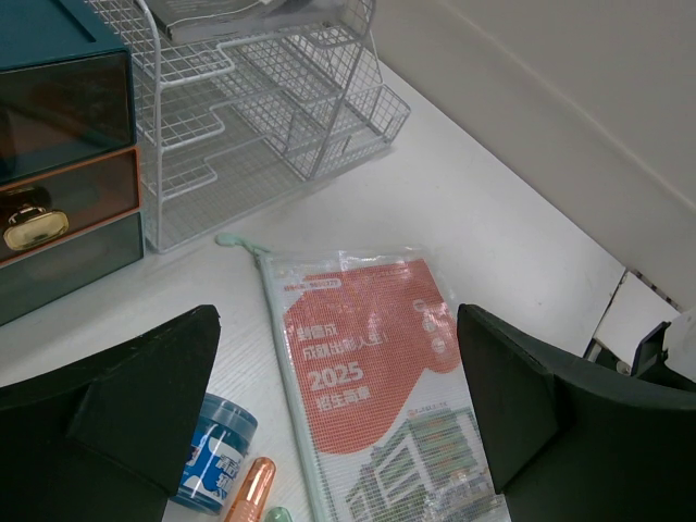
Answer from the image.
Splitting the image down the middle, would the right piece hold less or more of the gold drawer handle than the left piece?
Less

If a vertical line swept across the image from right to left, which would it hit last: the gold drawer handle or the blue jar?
The gold drawer handle

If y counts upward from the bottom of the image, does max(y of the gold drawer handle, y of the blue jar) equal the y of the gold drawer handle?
Yes

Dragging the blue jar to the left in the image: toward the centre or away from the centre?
Away from the centre

